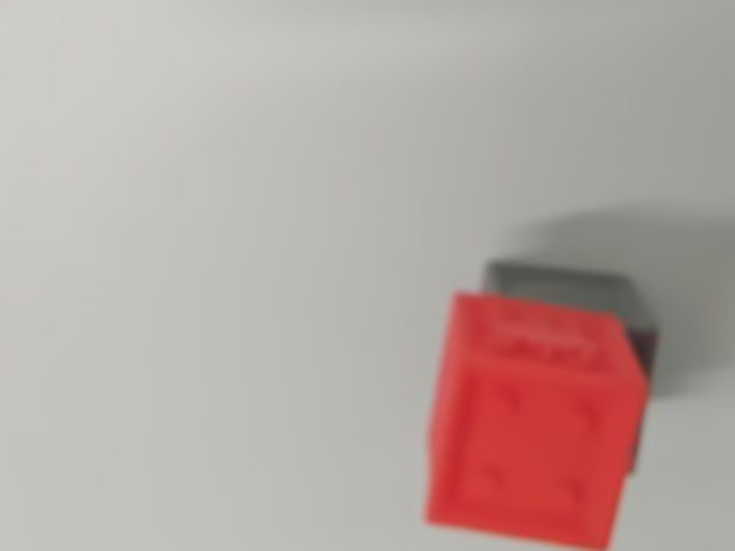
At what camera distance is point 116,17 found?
1.214ft

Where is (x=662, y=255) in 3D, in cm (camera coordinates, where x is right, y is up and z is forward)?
(11.0, 0.7, 39.2)

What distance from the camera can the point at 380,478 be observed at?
42.5cm

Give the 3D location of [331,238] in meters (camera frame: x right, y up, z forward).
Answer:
(-0.013, 0.014, 0.394)

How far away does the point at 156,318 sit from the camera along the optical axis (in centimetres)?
40.6

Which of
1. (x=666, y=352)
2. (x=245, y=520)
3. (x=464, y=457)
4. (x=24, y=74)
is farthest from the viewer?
(x=245, y=520)

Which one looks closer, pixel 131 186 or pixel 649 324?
pixel 649 324

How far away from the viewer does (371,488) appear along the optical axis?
1.401ft

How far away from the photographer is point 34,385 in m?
0.416

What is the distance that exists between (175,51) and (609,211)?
0.543 feet

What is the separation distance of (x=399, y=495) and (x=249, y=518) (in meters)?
0.060

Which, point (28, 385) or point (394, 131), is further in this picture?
point (28, 385)

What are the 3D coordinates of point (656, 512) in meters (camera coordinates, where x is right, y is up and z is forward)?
(0.116, -0.095, 0.427)

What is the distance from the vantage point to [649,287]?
0.396m

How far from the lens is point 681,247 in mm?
391

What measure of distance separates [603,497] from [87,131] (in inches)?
8.54

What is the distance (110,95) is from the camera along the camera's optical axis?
37.9 cm

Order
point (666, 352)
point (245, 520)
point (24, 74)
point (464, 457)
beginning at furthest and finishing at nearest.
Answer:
point (245, 520), point (666, 352), point (24, 74), point (464, 457)

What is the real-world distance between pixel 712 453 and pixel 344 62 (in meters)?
0.210

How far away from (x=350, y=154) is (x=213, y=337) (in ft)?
0.290

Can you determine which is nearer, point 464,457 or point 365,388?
point 464,457

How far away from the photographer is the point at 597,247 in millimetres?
392

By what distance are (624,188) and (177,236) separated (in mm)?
164
